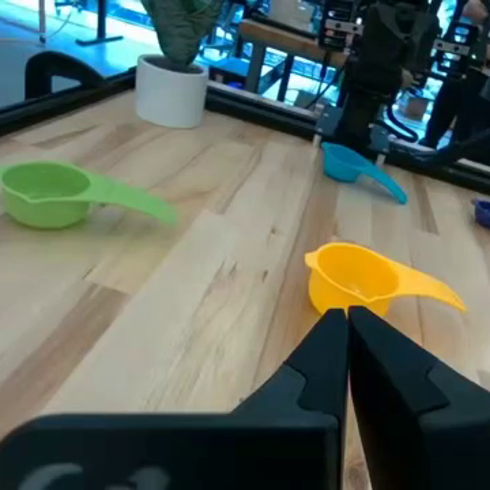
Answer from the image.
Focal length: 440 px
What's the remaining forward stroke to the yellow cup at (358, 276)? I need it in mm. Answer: 236 millimetres
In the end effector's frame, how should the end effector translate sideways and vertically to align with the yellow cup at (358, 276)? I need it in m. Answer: right by 0.033 metres, down by 0.089 metres
